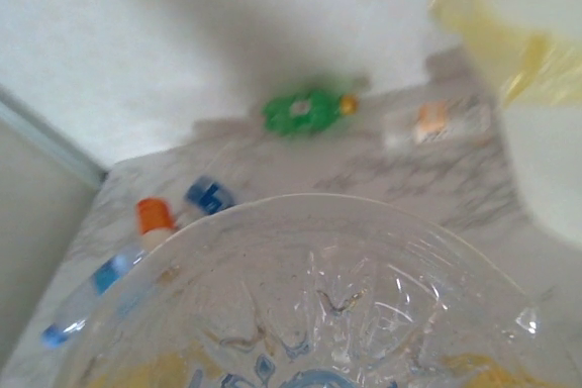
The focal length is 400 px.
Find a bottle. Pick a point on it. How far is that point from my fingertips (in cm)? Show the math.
Where the fingertips would meet: pixel (325, 377), depth ≈ 9.3 cm
Bottle: pixel (156, 222), depth ≈ 62.0 cm
Forward = object depth − fingertip depth = 62.0 − 9.3 = 52.7 cm
Right of the fingertips ≈ -26.2 cm
Down from the fingertips ≈ -3.7 cm
Total distance = √(forward² + right² + down²) = √(52.7² + (-26.2)² + (-3.7)²) = 59.0 cm
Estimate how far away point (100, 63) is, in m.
0.662
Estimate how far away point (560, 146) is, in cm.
27.7
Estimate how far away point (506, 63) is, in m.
0.245
